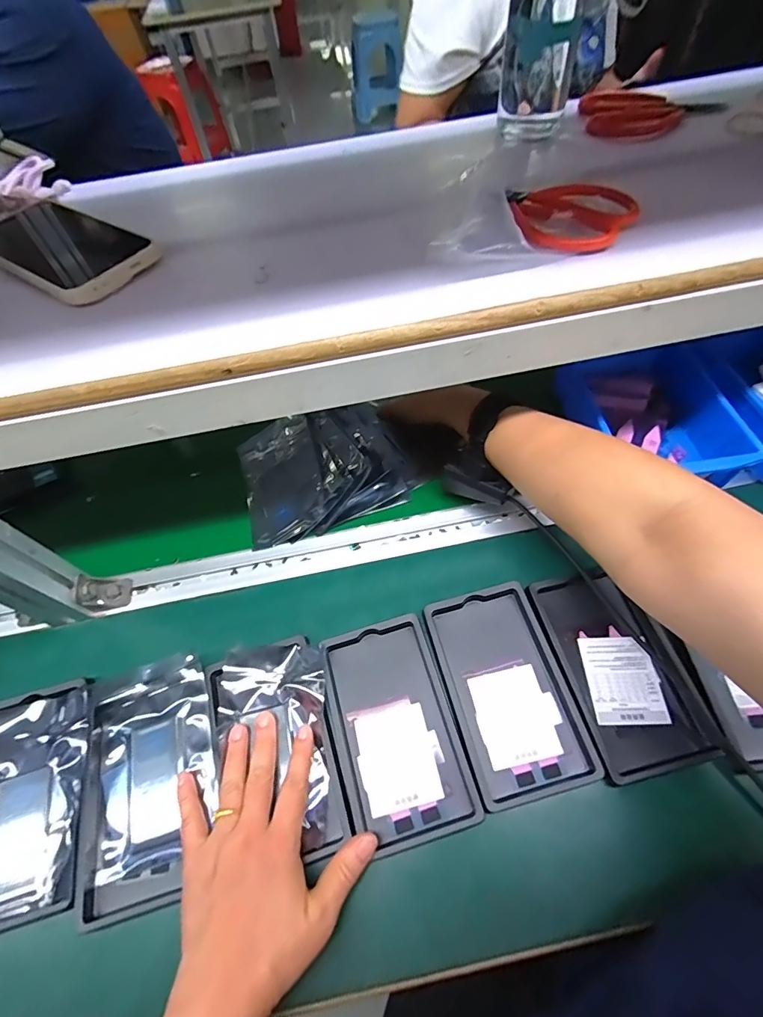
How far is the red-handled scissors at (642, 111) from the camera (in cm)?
41.6
